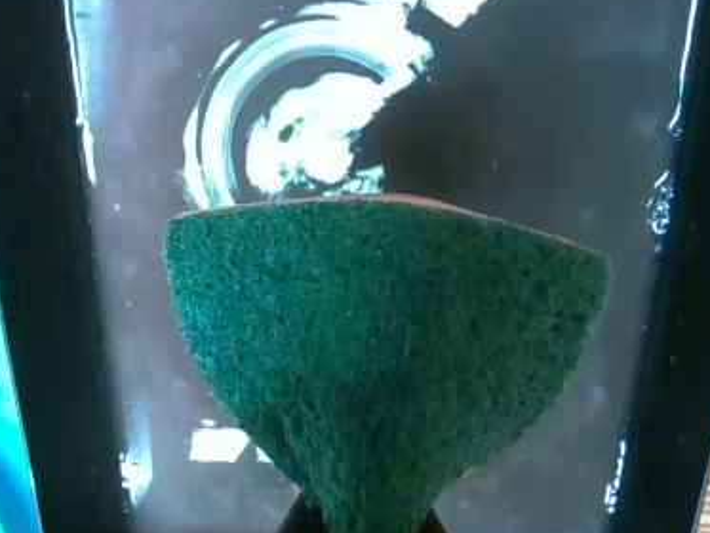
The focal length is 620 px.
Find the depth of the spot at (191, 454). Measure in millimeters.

214 mm.

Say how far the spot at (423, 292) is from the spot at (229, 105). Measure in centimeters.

Roughly 12.4 cm.

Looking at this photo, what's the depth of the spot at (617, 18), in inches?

The camera is 6.3 in from the spot at (617, 18).

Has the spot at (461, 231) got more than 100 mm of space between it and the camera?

nope

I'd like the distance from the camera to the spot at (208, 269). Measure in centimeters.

8.3 cm.

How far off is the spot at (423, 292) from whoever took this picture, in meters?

Maybe 0.073 m.

